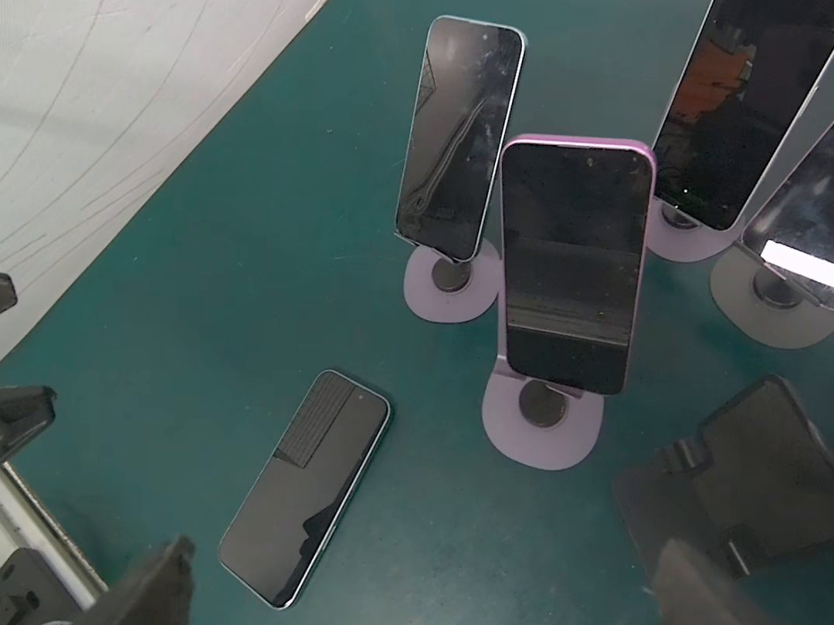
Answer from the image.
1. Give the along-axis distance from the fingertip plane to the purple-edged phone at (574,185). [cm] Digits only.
17.3
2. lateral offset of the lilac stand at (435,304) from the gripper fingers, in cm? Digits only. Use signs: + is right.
1.5
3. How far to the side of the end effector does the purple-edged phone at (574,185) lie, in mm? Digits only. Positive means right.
74
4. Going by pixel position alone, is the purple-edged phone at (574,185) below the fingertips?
no
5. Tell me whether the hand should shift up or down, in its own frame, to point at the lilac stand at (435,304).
down
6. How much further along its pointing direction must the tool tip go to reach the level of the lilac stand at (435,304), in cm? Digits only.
31.5
